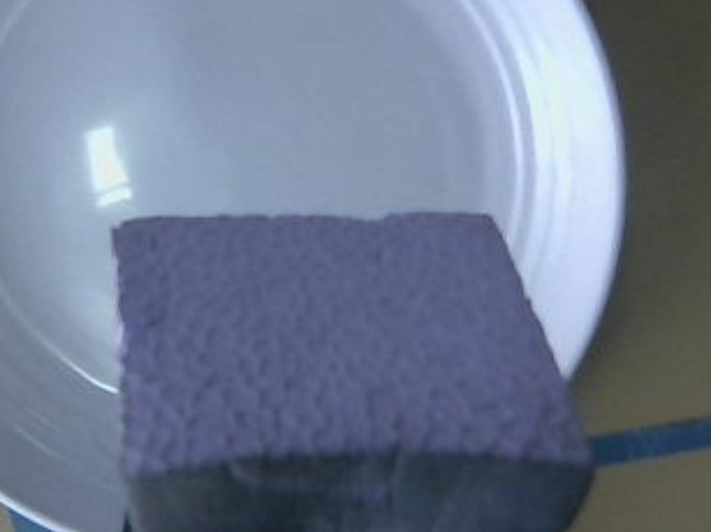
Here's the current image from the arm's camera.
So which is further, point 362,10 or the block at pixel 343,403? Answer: point 362,10
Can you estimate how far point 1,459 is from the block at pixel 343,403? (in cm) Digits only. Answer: 17.8
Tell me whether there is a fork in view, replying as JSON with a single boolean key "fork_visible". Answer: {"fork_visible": false}
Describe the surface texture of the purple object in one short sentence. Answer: It has a bumpy, pebbled texture like foam.
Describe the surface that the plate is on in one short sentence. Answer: The plate is on a brownish surface with a blue strip across it.
